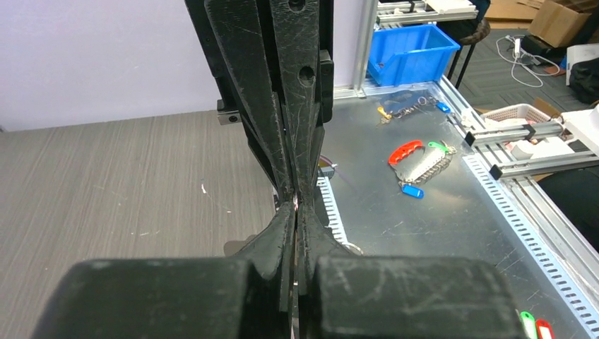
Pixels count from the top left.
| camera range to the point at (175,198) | 66.7 cm. |
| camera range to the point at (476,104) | 229.3 cm. |
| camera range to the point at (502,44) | 296.7 cm. |
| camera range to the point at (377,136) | 79.2 cm. |
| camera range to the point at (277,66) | 15.0 cm. |
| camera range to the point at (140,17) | 68.4 cm. |
